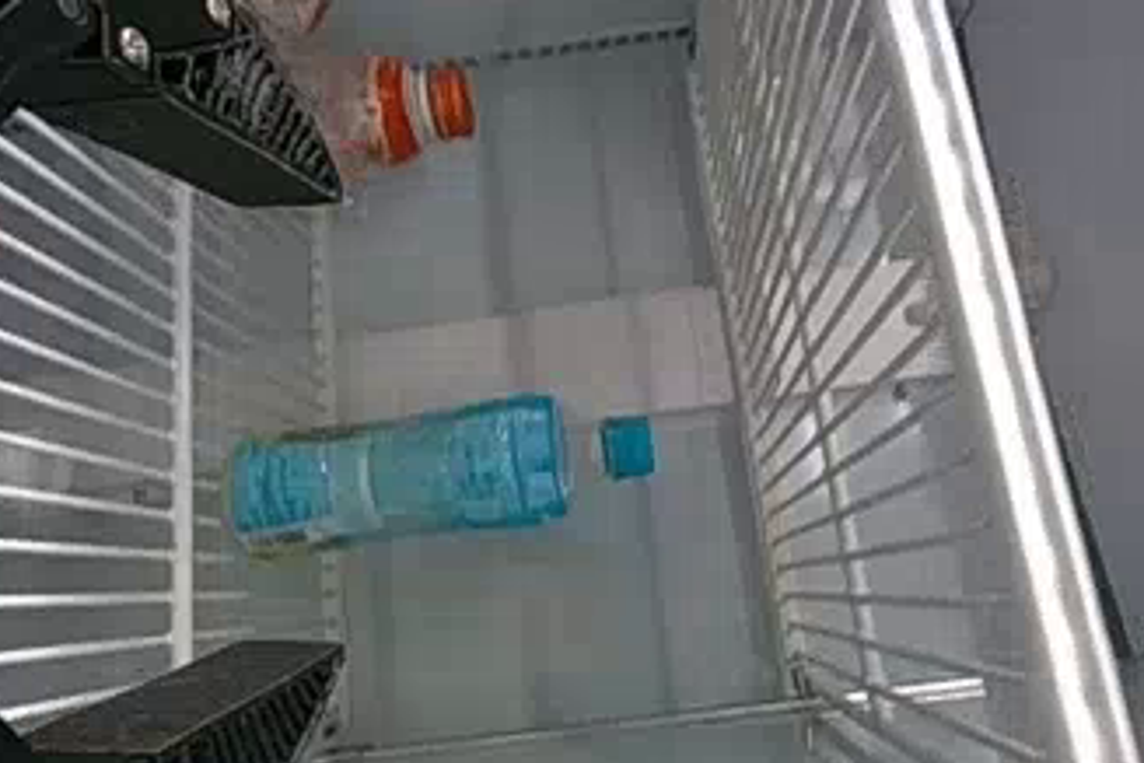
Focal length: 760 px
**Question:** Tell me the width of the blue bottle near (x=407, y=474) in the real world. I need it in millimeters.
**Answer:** 56 mm

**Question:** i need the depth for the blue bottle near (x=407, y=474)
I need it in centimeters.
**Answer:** 35.8 cm

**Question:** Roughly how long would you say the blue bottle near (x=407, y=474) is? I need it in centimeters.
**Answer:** 16.0 cm

